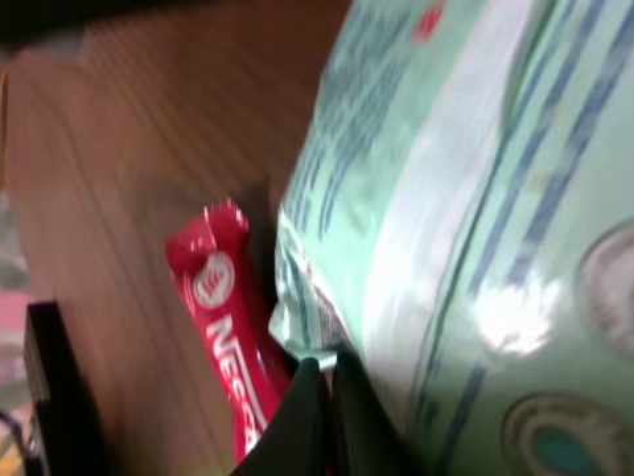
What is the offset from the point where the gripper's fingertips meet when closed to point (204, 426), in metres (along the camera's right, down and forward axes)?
(-0.044, 0.037, 0.069)

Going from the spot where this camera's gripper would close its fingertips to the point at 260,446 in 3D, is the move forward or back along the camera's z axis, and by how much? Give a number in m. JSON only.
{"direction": "back", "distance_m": 0.030}

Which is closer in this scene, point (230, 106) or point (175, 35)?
point (230, 106)

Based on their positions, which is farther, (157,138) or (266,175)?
(157,138)

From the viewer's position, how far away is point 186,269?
128 mm

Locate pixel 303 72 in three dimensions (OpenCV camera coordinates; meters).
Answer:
(-0.004, -0.044, 0.114)

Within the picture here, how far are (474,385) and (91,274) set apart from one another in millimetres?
274

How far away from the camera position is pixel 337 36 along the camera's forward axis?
0.104 meters

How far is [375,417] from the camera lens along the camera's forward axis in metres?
0.071

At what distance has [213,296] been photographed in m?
0.119

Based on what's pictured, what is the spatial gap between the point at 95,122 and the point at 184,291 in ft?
0.610

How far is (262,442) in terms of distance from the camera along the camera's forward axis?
2.59 inches

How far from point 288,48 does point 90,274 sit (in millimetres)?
225

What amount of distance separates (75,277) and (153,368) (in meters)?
0.149

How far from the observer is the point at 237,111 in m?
0.139

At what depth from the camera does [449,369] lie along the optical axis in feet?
0.215

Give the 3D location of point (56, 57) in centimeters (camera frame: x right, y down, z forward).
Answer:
(-20.4, -14.1, 33.5)

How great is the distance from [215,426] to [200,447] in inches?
0.75

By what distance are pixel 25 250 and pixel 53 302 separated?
0.161m

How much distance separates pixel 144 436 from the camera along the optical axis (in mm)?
213

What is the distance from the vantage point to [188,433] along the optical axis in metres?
0.174

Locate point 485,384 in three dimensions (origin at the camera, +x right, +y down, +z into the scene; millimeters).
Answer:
(25, 21, 63)

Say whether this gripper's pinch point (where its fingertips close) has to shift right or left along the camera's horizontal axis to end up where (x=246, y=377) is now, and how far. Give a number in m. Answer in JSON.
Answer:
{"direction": "left", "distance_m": 0.019}

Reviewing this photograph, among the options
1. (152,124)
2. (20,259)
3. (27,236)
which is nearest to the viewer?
(152,124)

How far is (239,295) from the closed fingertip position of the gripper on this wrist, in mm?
36

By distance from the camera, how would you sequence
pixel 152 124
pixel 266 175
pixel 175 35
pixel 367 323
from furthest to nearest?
1. pixel 152 124
2. pixel 175 35
3. pixel 266 175
4. pixel 367 323
